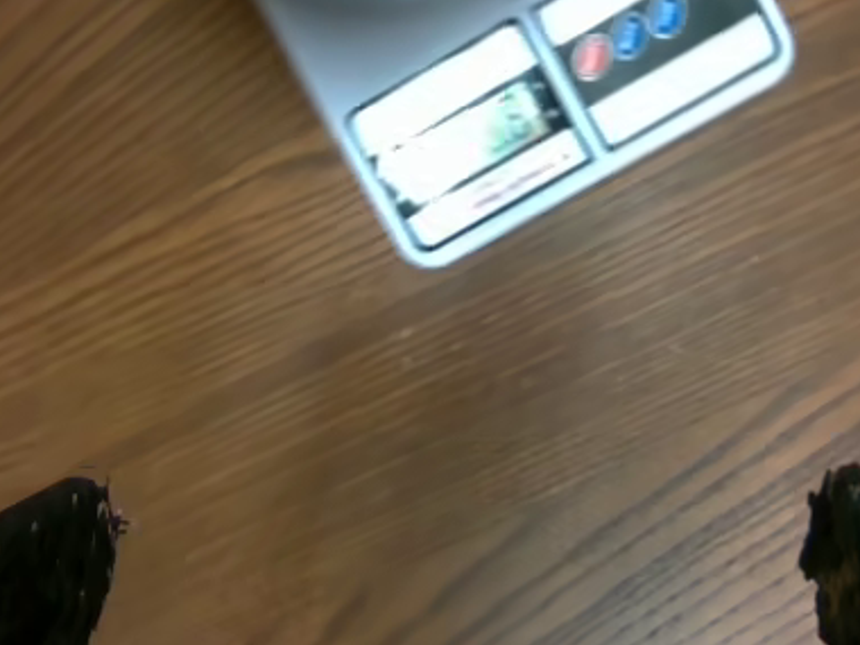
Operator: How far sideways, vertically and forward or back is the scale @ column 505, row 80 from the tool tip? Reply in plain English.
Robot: 1.2 cm right, 1.8 cm up and 18.1 cm forward in the gripper frame.
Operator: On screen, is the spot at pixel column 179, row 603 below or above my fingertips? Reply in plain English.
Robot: The spot at pixel column 179, row 603 appears below the fingertips in the picture.
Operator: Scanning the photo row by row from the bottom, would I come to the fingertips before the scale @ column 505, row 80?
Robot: Yes.
